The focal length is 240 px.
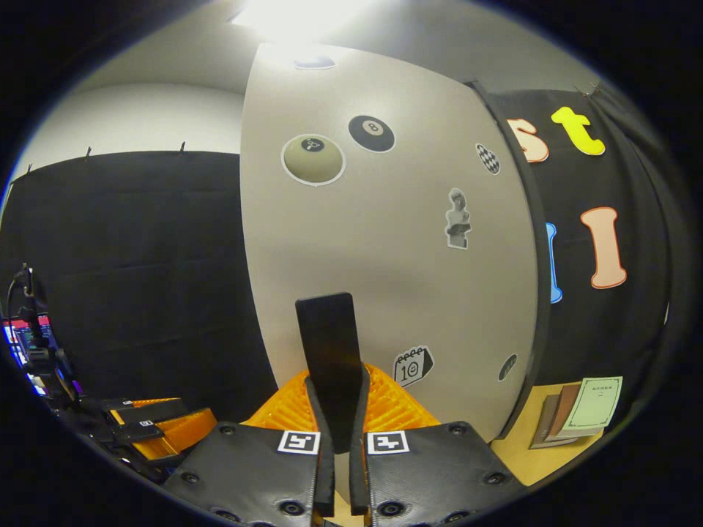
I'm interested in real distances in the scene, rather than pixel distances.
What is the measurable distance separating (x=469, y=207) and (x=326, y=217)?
0.535ft

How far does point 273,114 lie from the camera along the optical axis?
0.137 meters

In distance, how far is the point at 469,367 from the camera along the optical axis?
221 mm

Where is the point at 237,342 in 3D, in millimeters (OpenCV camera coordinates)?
(-379, 300, 668)

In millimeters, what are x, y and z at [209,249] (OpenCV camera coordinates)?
(-468, -56, 663)

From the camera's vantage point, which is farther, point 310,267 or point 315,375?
point 310,267

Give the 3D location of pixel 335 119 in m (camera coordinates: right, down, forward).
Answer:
(-0.012, -0.134, 0.157)

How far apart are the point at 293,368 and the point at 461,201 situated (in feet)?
0.751

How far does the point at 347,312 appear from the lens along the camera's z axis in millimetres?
114

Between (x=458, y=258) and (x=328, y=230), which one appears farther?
(x=458, y=258)

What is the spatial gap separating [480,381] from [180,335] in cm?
78.9

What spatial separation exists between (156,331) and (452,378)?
31.30 inches

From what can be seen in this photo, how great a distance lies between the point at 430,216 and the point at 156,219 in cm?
81.9

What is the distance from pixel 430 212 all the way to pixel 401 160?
5.7 cm

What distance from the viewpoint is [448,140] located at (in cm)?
21.9

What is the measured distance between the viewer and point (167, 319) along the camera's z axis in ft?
1.791

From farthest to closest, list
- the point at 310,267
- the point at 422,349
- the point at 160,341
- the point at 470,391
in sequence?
1. the point at 160,341
2. the point at 470,391
3. the point at 422,349
4. the point at 310,267

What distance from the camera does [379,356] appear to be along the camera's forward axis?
0.161 meters

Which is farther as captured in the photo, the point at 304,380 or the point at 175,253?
the point at 175,253

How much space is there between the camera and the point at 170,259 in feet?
1.922

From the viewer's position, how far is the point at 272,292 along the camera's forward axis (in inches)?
5.19

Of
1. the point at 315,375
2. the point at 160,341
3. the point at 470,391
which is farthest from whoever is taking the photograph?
the point at 160,341

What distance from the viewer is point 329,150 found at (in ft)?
0.503
